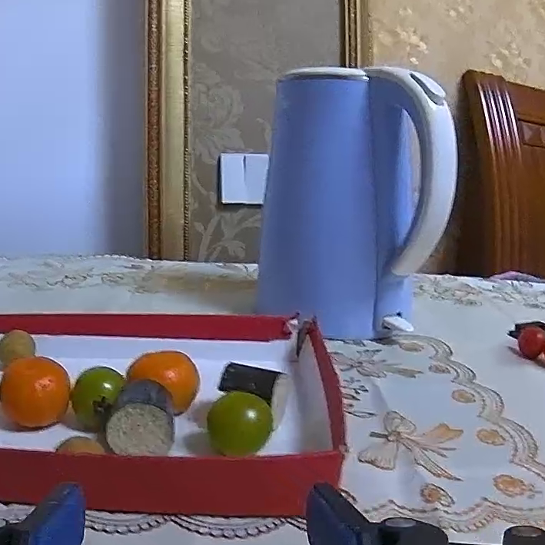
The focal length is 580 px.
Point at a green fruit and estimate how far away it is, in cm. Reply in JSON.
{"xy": [239, 419], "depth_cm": 28.7}
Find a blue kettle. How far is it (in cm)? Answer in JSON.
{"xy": [346, 227], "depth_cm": 45.3}
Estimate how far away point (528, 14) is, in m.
0.956
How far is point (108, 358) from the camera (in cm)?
42.5
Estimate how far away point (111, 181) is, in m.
1.054
